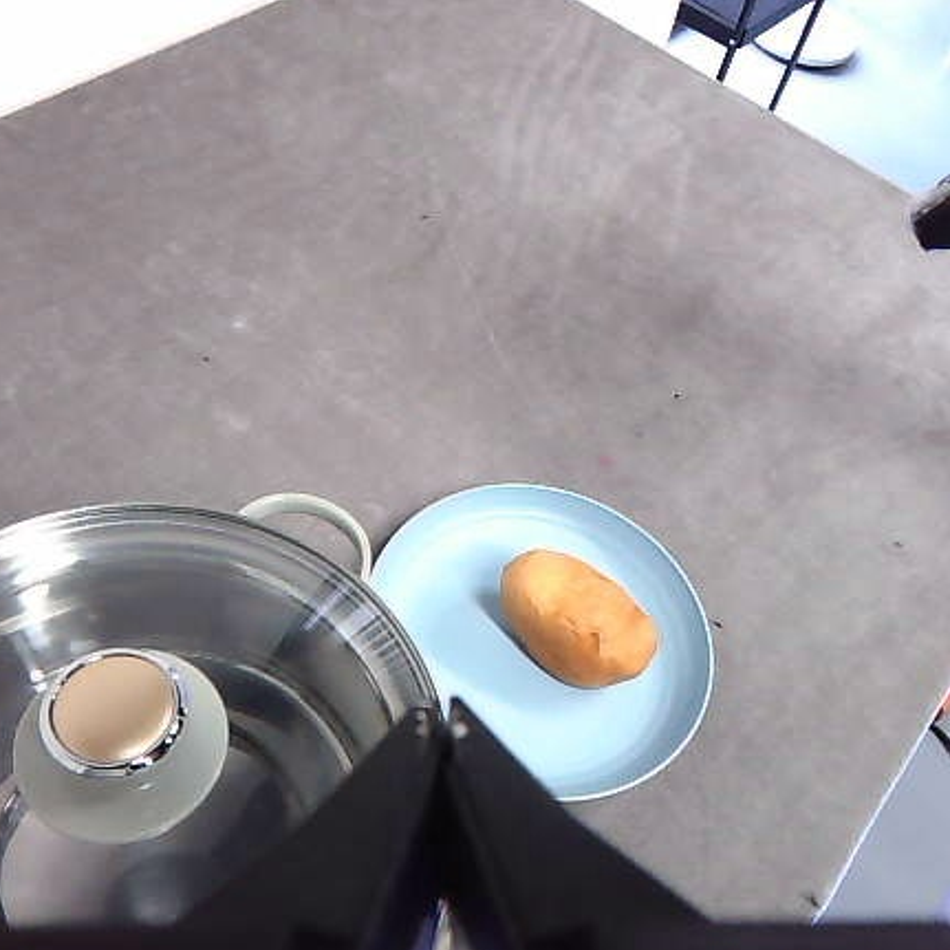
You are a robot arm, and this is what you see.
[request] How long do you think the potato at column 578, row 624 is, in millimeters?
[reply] Around 90 millimeters
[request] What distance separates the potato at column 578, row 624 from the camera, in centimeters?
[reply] Around 53.2 centimeters
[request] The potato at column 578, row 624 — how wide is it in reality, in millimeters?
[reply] Around 62 millimeters
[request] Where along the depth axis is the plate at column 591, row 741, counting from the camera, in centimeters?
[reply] Around 55.1 centimeters
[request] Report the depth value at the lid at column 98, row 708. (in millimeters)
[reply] Around 332 millimeters
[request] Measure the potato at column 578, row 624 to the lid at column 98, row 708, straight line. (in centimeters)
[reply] Around 27.4 centimeters
